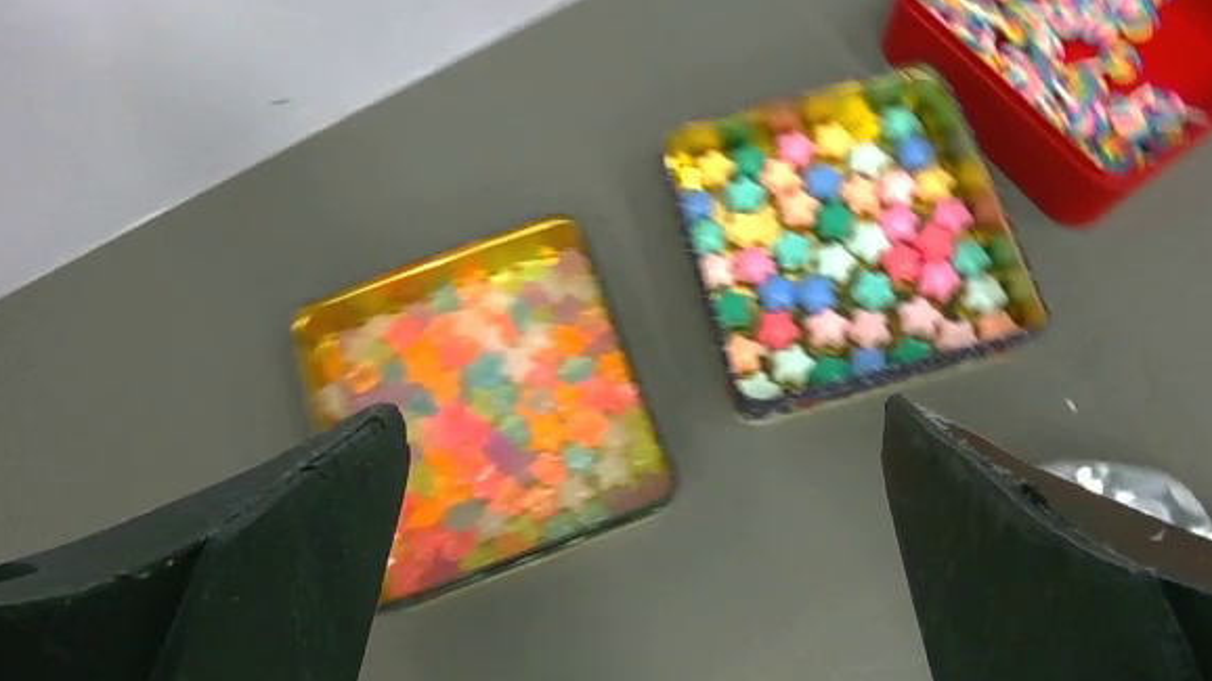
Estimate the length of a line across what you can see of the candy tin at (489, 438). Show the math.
Physical size: about 17.8 cm
Edges: (422, 263), (534, 554)
Apparent size = sqrt((534 - 422)^2 + (554 - 263)^2) = 312 px
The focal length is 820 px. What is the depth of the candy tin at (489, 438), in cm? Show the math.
Distance from the camera = focal length * physical size / apparent size = 820 * 17.8 / 312 = 46.8 cm
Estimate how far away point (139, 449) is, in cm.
48.6
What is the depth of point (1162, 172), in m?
0.50
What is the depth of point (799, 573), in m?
0.44
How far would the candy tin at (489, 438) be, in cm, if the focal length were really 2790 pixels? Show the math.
Distance from the camera = focal length * physical size / apparent size = 2790 * 17.8 / 312 = 159.2 cm
